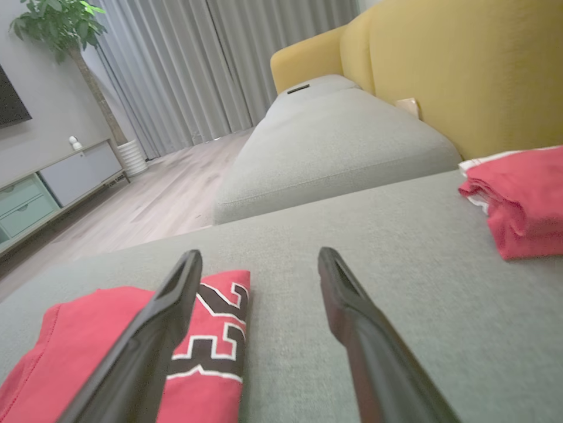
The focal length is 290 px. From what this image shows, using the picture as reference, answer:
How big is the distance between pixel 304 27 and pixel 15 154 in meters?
3.11

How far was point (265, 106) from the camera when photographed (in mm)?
3729

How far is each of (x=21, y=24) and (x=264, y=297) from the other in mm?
3716

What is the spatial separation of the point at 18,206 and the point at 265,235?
232.9 centimetres

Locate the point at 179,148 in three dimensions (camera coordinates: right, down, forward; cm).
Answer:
(-143.5, -87.9, 403.3)

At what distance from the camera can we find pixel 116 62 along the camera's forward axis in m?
3.58

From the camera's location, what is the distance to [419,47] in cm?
80.3

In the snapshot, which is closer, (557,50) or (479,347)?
(479,347)

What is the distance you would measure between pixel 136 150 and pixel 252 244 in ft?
11.41

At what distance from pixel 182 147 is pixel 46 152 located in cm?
172.8

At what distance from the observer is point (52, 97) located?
2.73 meters

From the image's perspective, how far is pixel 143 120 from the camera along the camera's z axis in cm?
389.2

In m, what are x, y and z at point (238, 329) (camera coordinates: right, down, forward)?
(-0.032, 0.088, 0.207)

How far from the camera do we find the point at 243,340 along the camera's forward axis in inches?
8.04

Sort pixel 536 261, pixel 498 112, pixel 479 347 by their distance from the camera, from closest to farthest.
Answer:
1. pixel 479 347
2. pixel 536 261
3. pixel 498 112

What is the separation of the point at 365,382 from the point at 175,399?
146 millimetres

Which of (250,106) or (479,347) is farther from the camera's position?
(250,106)

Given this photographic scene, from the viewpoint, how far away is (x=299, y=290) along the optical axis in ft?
0.84

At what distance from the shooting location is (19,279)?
1562mm

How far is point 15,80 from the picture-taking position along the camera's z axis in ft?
7.79

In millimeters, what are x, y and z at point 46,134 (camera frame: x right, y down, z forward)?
(-2227, -742, 2577)

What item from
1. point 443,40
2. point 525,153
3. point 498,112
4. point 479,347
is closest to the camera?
point 479,347
